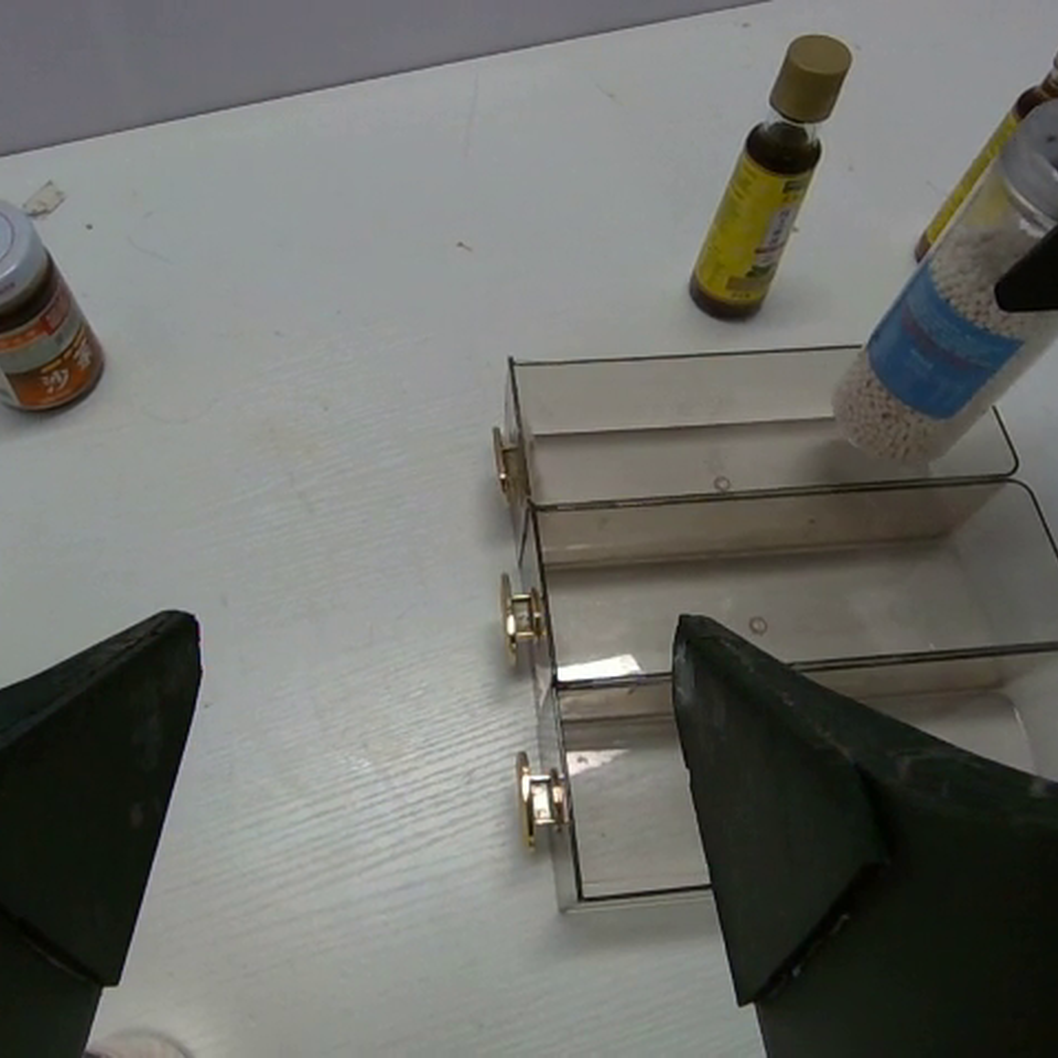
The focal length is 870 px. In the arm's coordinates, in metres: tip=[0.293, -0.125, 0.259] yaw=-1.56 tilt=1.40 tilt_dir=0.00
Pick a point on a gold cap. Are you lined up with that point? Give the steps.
Gold cap: at (818, 60)
Where the gripper would land if it went straight down: (431, 868)
Gap right in the image ≈ 0.163 m
Gap up in the image ≈ 0.308 m
Image right, in the arm's axes = (cos(yaw), sin(yaw)) = (cos(-1.56), sin(-1.56)) = (0.011, -1.000)
Image up, in the arm's axes = (-sin(yaw), cos(yaw)) = (1.000, 0.011)
Move = gap right × image right + gap up × image up = 0.163 × (0.011, -1.000) + 0.308 × (1.000, 0.011) = (0.310, -0.160) m
New position = tip + move = (0.293, -0.125) + (0.310, -0.160) = (0.603, -0.285) m
Length of the move = √(0.310² + (-0.160)²) = 0.349 m
Lined up (within 0.02 m)? 0.349 ≥ 0.02, so no
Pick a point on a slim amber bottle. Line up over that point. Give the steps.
Slim amber bottle: at (750, 230)
Where the gripper would land if it went straight down: (431, 868)
Gap right in the image ≈ 0.159 m
Gap up in the image ≈ 0.299 m
Image right, in the arm's axes = (cos(yaw), sin(yaw)) = (cos(-1.56), sin(-1.56)) = (0.011, -1.000)
Image up, in the arm's axes = (-sin(yaw), cos(yaw)) = (1.000, 0.011)
Move = gap right × image right + gap up × image up = 0.159 × (0.011, -1.000) + 0.299 × (1.000, 0.011) = (0.301, -0.156) m
New position = tip + move = (0.293, -0.125) + (0.301, -0.156) = (0.594, -0.281) m
Length of the move = √(0.301² + (-0.156)²) = 0.339 m
Lined up to begin with (within 0.02 m)? 0.339 ≥ 0.02, so no
